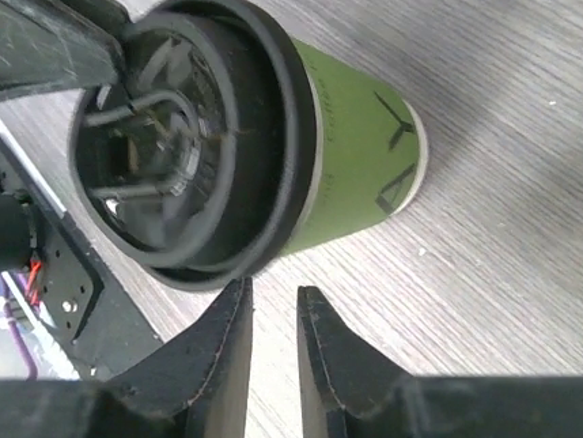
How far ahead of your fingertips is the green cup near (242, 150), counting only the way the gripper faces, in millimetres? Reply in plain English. Depth-wise, along the approach, the green cup near (242, 150) lies in front of the fingers by 18 millimetres.
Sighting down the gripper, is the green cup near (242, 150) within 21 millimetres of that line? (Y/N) N.
